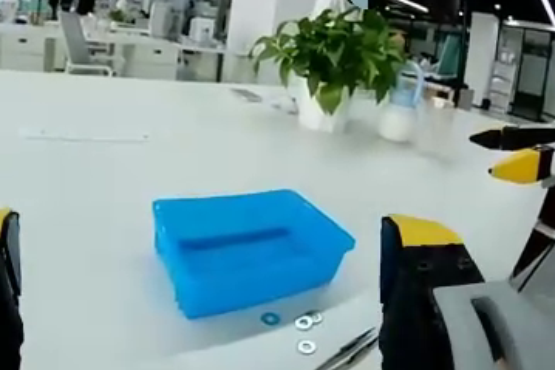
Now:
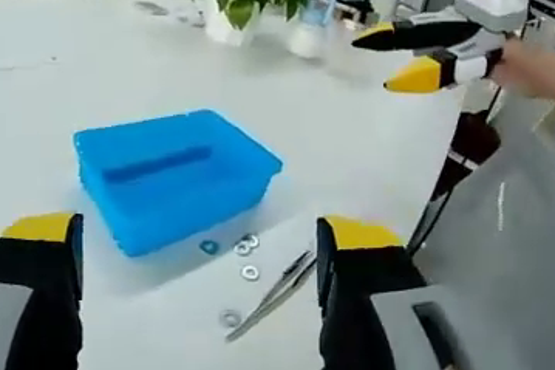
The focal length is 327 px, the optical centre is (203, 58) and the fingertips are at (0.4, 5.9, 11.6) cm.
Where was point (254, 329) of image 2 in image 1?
out of view
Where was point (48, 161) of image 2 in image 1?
[127, 226]
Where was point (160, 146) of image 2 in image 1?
[238, 222]
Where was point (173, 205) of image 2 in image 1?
[238, 272]
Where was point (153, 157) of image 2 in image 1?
[231, 232]
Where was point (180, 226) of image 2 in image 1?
[244, 296]
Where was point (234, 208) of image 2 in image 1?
[302, 284]
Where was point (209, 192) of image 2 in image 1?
[279, 267]
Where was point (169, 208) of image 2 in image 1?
[233, 275]
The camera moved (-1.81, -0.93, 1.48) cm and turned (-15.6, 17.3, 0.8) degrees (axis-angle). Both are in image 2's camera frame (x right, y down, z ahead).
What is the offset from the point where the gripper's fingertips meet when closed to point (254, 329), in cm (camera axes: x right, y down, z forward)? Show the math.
Match in image 1: out of view, so can't triangulate
Depth by eye: about 17.4 cm
Right of the camera: about 3.7 cm
Down from the camera: about 19.5 cm
Offset = (right, down, depth) - fingertips = (3.7, 19.5, 17.4) - (0.4, 5.9, 11.6) = (3.3, 13.6, 5.8) cm
Between the fingers? no
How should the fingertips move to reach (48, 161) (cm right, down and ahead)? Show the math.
Match in image 1: (127, 226)
Lens distortion: too large to triangulate
Depth by eye: about 30.8 cm
Right of the camera: about -16.5 cm
Down from the camera: about 10.9 cm
Offset = (right, down, depth) - fingertips = (-16.5, 10.9, 30.8) - (0.4, 5.9, 11.6) = (-16.9, 5.0, 19.2) cm
Between the fingers? no
